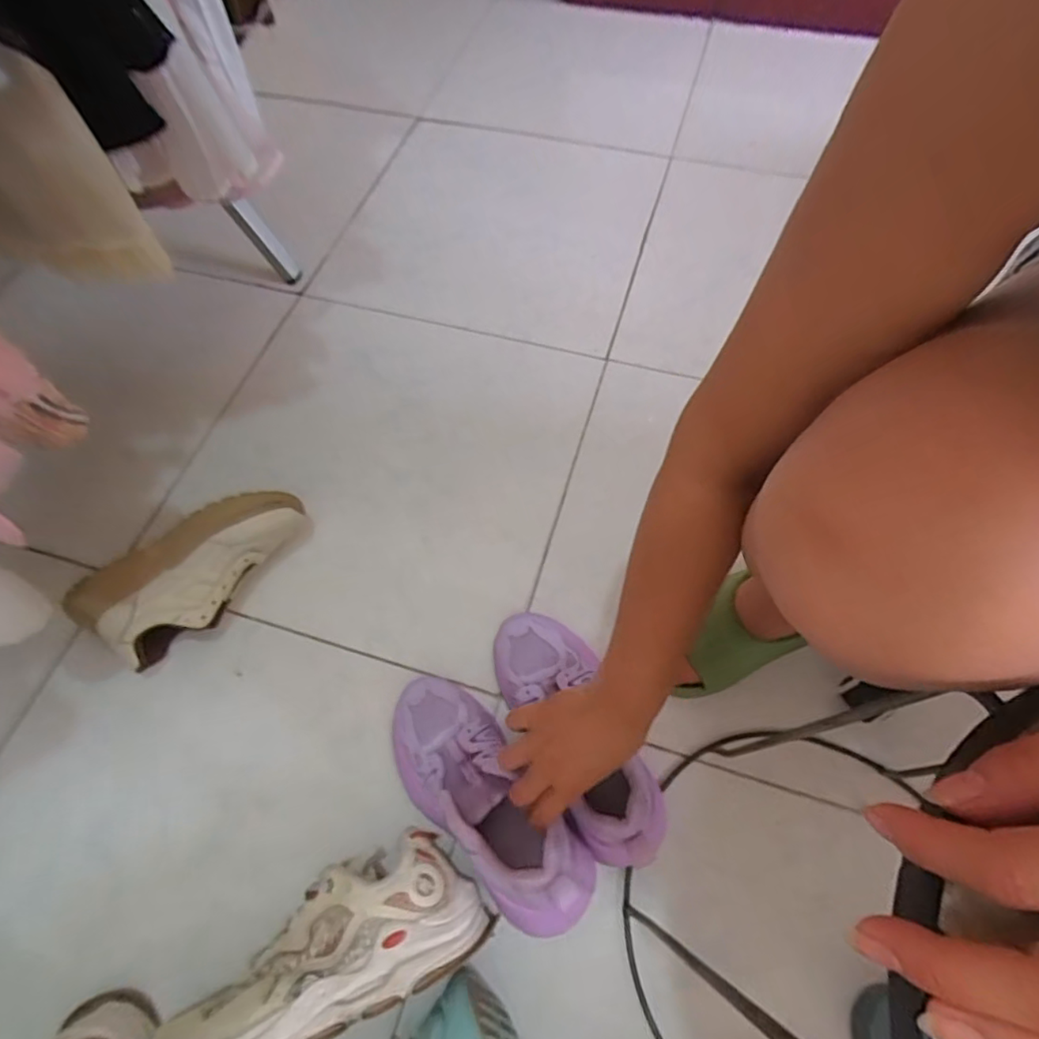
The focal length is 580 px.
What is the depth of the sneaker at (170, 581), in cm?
64.2
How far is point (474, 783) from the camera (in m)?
0.485
